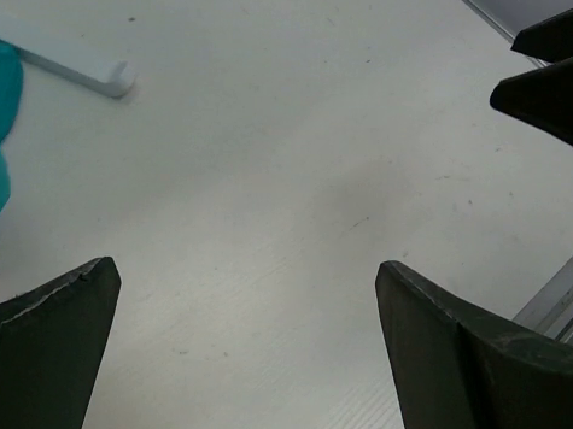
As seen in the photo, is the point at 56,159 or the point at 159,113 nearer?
the point at 56,159

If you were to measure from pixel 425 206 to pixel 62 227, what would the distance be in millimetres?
341

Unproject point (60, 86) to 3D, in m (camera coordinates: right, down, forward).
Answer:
(-0.221, -0.126, 0.452)

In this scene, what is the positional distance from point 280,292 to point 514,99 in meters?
0.245

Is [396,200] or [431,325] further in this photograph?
[396,200]

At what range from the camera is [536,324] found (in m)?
0.449

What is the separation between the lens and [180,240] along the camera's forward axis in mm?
411

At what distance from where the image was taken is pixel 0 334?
0.278 ft

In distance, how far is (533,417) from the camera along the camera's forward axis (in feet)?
0.213

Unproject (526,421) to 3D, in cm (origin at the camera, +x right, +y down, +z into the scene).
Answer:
(3.3, 2.9, 6.7)

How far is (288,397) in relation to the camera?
14.76 inches

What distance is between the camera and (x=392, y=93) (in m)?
0.535

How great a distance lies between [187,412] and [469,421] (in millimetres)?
311

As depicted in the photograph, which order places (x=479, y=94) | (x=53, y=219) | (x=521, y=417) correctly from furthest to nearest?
(x=479, y=94)
(x=53, y=219)
(x=521, y=417)

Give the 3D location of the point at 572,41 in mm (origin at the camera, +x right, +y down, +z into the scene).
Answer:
(169, -103, 287)

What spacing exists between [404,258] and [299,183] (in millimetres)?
121

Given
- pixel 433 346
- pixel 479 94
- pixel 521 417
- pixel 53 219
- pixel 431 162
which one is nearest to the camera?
pixel 521 417

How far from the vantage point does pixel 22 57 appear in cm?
45.2

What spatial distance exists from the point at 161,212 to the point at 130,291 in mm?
75

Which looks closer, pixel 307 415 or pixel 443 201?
pixel 307 415

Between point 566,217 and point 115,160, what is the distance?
46.2 cm

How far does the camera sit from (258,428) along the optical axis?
14.17 inches

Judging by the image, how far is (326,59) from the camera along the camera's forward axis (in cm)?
53.7
